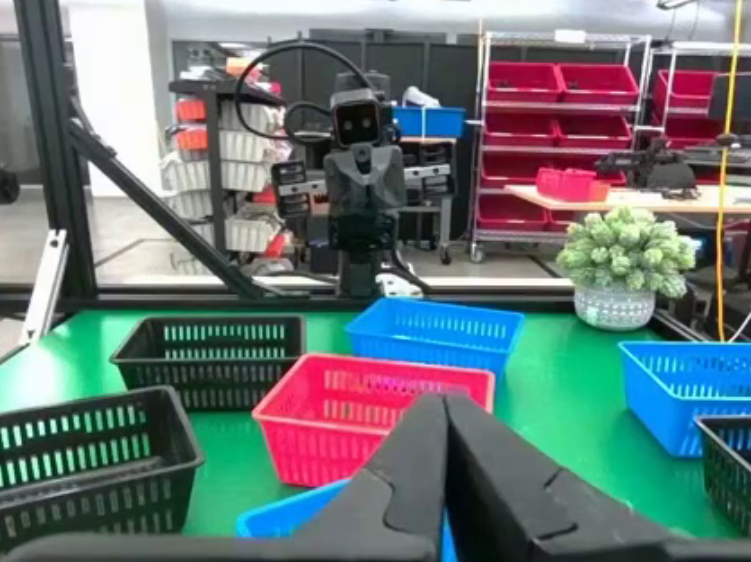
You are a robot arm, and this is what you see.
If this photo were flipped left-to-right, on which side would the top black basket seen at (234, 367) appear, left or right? Right.
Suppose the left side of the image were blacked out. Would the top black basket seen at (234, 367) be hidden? Yes.
